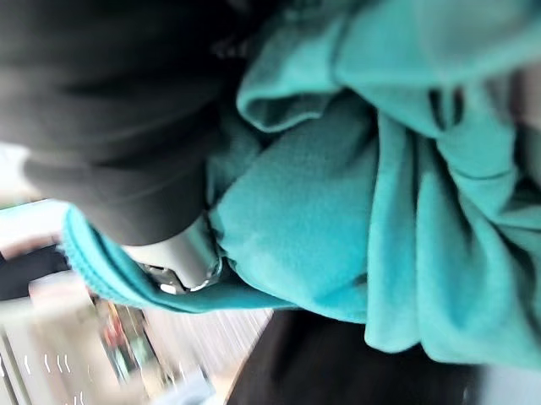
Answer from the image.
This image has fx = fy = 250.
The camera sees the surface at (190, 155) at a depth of eight centimetres.
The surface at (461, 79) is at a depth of seven centimetres.
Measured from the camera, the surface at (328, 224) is eight centimetres away.
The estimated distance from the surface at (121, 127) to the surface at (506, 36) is eleven centimetres.
